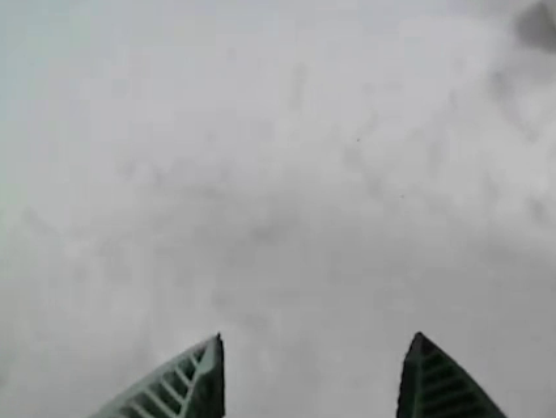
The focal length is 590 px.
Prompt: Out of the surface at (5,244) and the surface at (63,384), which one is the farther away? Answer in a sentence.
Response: The surface at (5,244) is the more distant one.

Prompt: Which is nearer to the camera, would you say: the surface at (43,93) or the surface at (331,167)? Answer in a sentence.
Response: The surface at (331,167) is in front.

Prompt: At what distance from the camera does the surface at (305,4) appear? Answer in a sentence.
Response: It's about 0.239 metres away.

